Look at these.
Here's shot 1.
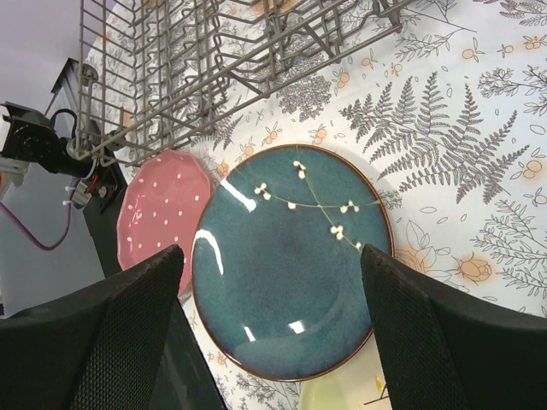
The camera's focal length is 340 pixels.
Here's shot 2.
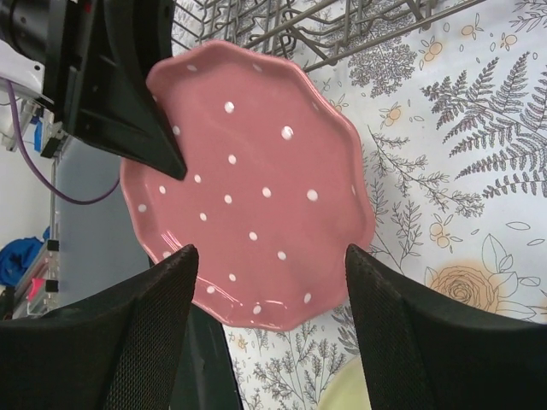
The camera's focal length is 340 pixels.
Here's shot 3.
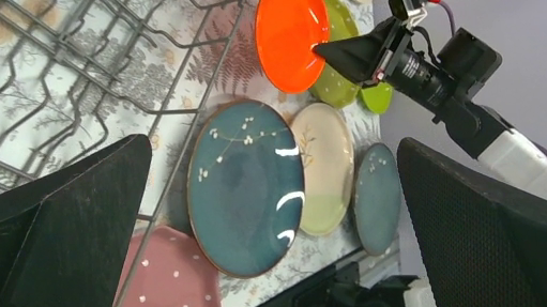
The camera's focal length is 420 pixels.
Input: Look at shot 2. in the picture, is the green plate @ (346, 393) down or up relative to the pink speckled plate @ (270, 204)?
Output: Down.
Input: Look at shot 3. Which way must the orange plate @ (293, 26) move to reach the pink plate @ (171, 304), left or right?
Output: Left.
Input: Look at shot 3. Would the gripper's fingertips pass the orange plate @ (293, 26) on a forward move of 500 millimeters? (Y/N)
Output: Y.
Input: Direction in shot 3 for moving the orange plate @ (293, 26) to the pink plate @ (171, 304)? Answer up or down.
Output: Down.
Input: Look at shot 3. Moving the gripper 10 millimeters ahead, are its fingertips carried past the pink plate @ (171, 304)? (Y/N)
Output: N.
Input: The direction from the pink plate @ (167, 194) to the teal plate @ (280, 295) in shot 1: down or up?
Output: Down.
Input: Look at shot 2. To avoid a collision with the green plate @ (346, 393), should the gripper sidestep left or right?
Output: Left.
